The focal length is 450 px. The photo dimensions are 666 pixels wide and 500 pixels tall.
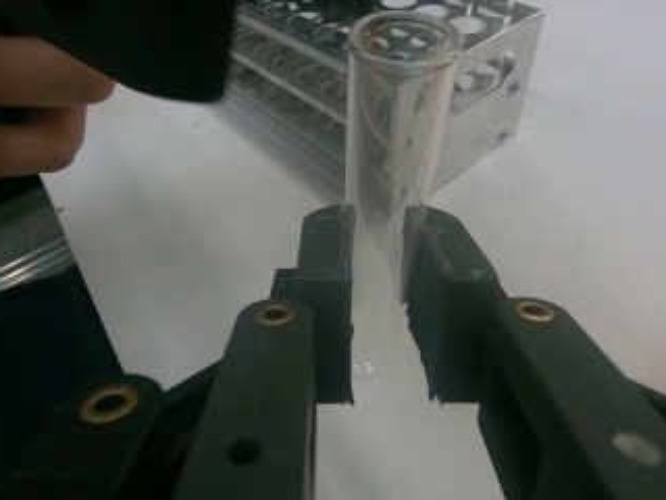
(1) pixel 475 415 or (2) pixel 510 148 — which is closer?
(1) pixel 475 415

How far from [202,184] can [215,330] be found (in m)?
0.107

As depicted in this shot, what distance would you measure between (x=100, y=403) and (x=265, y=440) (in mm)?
25

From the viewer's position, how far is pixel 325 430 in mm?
173

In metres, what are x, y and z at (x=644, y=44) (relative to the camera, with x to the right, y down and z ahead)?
(0.229, -0.151, 0.323)

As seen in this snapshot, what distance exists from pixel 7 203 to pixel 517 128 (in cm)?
155.2

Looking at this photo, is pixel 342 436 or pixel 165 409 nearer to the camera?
pixel 165 409

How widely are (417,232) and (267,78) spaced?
0.749ft

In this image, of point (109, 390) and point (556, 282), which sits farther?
point (556, 282)

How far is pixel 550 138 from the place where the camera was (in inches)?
10.55

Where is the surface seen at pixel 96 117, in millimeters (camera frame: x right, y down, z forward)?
(-177, -100, 343)

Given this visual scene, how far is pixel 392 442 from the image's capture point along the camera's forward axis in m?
0.167

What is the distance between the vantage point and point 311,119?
0.268 meters

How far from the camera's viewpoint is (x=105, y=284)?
0.235 m

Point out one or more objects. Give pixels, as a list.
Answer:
- clear test tube [398, 115]

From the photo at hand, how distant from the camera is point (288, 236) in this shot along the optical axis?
9.51 inches

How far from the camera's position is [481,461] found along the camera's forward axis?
0.159 m

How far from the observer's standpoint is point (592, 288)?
19.9 cm
